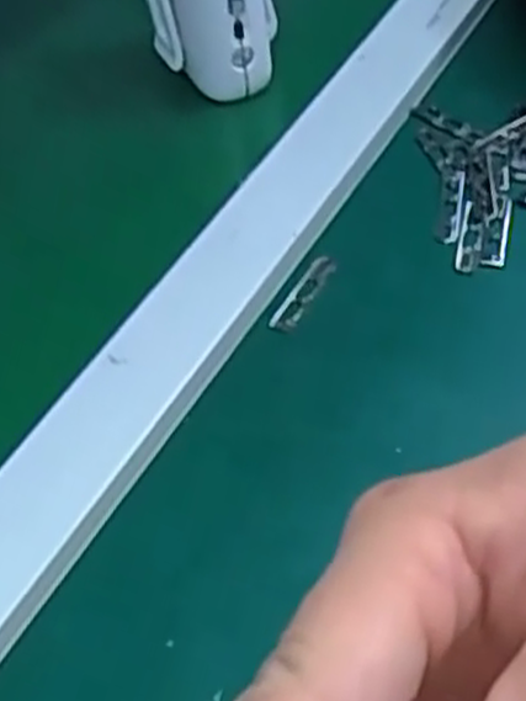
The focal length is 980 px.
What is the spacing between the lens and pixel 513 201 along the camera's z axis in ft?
1.389

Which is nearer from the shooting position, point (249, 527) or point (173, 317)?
point (249, 527)

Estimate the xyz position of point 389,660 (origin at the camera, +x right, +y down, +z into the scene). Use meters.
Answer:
(0.018, 0.043, 0.133)

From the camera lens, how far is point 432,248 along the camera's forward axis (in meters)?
0.410

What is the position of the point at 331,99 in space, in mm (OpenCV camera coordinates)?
(34, -122, 482)

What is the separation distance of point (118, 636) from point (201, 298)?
147 mm

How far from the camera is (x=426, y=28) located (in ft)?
1.672

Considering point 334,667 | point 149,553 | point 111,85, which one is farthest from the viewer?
point 111,85

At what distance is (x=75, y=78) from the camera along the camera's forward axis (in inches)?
20.72

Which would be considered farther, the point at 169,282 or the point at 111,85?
the point at 111,85

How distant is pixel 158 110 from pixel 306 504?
0.264m

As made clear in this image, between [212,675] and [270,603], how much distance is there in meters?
0.028

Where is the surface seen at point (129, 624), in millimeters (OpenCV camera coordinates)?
(-41, 86, 306)

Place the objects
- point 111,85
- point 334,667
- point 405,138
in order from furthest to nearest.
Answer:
point 111,85 > point 405,138 > point 334,667

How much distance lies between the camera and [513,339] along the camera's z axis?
0.374 m

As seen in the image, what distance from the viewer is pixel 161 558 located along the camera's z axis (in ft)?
1.048

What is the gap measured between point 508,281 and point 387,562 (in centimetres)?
27.0

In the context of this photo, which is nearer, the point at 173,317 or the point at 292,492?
the point at 292,492

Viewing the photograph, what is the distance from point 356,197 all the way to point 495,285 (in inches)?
3.13

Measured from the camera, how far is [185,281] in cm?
40.7

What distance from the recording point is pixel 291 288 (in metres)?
0.401

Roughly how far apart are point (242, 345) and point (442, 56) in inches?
8.27

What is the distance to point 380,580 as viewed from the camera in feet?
0.465
